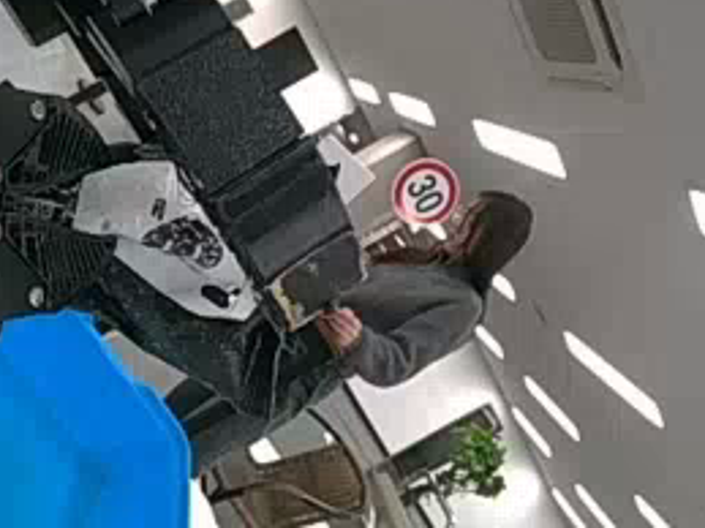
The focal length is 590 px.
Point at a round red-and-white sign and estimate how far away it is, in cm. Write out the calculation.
Pixel: (428, 186)
Edges: (393, 191), (458, 191)
Size in pixels = 458 − 393 = 65 px
True size ≈ 44.1 cm
Depth = focal length × true size ÷ size in pixels = 590 × 44.1 ÷ 65 = 400.3 cm
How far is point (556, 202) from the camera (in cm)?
435.4
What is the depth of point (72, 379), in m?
0.500
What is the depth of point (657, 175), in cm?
314.4
